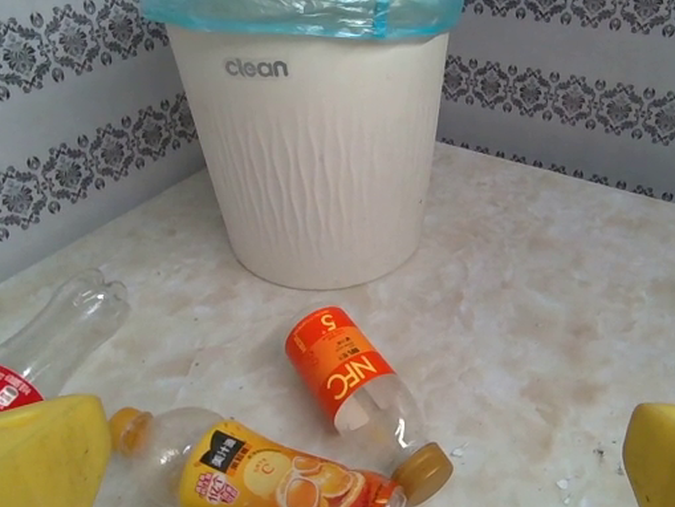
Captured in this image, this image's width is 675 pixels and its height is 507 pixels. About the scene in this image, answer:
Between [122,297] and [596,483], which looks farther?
[122,297]

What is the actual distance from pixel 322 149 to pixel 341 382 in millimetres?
180

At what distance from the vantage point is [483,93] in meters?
0.760

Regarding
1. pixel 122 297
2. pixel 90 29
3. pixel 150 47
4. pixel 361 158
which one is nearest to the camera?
pixel 361 158

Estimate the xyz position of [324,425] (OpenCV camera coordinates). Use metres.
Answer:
(-0.010, 0.131, 0.404)

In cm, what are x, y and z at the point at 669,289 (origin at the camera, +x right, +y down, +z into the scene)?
(32.4, 3.6, 49.3)

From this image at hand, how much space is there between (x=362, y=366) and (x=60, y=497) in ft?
0.969

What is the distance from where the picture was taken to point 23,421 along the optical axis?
0.083m

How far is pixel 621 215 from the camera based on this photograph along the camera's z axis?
23.38 inches

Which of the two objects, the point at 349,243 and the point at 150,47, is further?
the point at 150,47

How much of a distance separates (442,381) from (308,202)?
0.614ft

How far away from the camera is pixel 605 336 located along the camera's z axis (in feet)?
1.484

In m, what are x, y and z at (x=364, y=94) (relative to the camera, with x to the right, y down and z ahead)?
(0.020, -0.119, 0.388)

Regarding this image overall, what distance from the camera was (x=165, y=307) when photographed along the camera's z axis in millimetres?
519

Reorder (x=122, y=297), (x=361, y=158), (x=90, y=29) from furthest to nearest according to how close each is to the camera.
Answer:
(x=90, y=29) > (x=122, y=297) > (x=361, y=158)

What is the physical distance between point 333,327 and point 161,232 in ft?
1.020

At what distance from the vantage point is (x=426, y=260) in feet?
1.808

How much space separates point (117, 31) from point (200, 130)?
233 millimetres

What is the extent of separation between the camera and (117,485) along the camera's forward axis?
37.7 centimetres

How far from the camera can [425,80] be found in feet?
1.371

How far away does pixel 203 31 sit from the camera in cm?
35.2

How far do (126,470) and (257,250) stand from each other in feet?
0.713

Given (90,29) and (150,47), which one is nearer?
(90,29)
